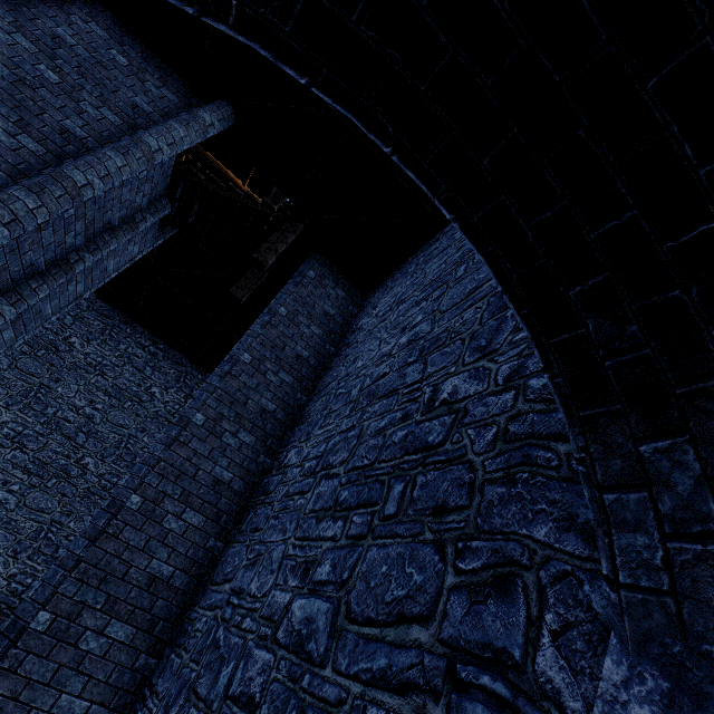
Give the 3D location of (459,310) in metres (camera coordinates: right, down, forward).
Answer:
(1.26, -0.57, 4.40)

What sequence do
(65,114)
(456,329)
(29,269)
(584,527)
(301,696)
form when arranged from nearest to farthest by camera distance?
(584,527), (301,696), (456,329), (29,269), (65,114)

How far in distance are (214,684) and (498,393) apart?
3725 millimetres

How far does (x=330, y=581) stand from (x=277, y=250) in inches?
259

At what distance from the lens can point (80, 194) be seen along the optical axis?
518 centimetres

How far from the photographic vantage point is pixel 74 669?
4.29 m

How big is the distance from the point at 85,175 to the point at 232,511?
5.58 m

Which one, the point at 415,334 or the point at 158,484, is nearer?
the point at 415,334

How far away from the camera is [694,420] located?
1262 mm

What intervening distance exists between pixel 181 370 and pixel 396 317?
13.3 metres

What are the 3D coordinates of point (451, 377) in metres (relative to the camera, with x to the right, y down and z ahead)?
(0.93, 0.20, 3.54)

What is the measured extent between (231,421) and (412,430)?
412 cm

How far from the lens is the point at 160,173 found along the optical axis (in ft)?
21.8

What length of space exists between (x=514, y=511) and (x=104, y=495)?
15.6 meters

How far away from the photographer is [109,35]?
269 inches

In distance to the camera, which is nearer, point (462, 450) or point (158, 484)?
point (462, 450)

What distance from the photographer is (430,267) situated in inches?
262

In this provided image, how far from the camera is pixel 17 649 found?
4098 millimetres

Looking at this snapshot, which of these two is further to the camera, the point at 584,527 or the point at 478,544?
the point at 478,544

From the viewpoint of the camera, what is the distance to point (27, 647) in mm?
4145

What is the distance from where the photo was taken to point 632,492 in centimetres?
136

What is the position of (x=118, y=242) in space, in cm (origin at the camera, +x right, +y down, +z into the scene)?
(-451, -217, 677)

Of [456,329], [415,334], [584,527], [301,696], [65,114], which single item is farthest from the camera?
[65,114]
